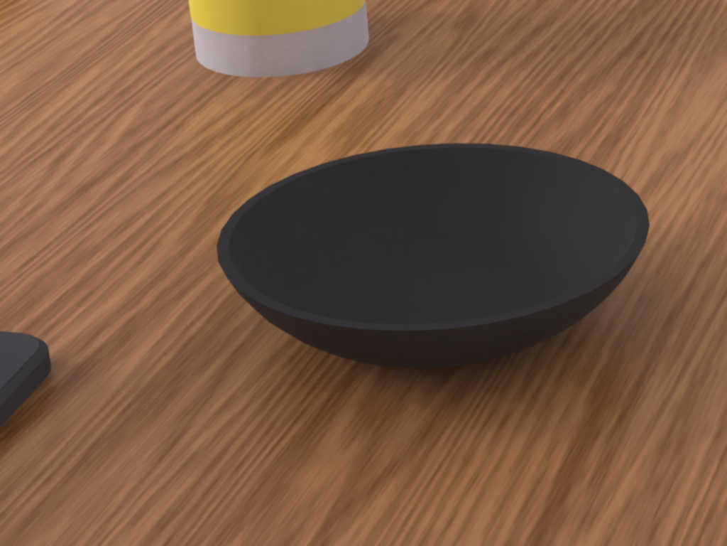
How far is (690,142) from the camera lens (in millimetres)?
578

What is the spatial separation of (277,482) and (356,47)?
272mm

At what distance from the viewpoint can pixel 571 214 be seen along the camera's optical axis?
50.5 centimetres

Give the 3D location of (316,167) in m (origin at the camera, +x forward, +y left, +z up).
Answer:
(0.520, 0.013, 0.028)

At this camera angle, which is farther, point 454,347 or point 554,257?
point 554,257

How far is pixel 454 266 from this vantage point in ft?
1.67

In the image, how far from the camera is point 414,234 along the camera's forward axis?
52.0 centimetres

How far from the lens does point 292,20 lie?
64.9cm

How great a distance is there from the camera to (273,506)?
0.42 m

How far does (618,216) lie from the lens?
0.49 metres

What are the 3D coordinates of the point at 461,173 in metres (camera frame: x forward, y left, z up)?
(0.524, -0.027, 0.027)

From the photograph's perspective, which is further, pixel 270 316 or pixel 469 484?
pixel 270 316

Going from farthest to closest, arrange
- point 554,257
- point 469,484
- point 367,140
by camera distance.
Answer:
point 367,140, point 554,257, point 469,484

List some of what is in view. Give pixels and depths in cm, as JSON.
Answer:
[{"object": "bowl", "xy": [434, 251], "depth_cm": 51.6}]

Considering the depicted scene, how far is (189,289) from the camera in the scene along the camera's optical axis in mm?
517

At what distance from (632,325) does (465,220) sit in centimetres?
6.3

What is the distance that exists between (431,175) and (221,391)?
9.6 cm
